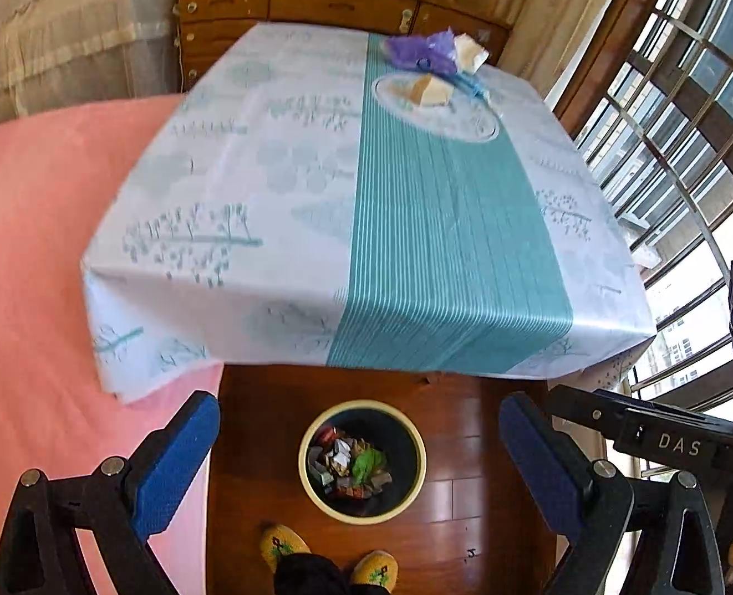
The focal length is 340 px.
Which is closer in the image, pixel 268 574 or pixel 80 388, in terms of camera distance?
pixel 80 388

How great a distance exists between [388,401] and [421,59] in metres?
0.807

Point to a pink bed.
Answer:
[6, 268]

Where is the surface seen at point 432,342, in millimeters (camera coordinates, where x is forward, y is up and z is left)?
(320, -42, -63)

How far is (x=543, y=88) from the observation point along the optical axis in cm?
77.2

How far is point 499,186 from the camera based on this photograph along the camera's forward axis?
37.7cm

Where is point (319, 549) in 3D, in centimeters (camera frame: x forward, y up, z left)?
(66.9, -62.4, 11.1)

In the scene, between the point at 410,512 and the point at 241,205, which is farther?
the point at 410,512

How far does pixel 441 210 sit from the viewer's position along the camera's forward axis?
0.332 m

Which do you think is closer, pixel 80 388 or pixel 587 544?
pixel 587 544

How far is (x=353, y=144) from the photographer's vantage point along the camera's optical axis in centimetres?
35.5

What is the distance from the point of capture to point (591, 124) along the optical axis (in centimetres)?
85.6

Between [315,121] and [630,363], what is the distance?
0.535 m

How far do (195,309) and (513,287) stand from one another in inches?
11.38

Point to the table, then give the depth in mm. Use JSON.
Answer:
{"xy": [300, 190], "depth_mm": 305}

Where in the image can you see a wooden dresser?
[300,1]

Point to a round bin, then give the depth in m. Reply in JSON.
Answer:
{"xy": [415, 489], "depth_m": 0.570}

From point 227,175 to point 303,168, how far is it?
76 mm

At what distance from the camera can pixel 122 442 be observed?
0.279 m

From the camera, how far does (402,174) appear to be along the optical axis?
34.6 cm

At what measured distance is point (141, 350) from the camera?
0.288 meters

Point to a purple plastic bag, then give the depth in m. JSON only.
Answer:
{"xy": [421, 52], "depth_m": 0.472}
